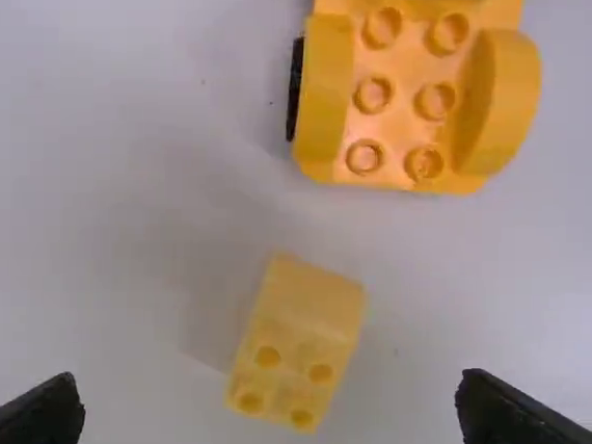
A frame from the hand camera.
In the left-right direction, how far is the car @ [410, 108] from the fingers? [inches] 1.4 in right
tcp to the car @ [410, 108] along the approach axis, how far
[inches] 1.6 in
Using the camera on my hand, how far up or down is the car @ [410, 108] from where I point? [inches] 2.3 in up
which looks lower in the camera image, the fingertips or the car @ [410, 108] the fingertips
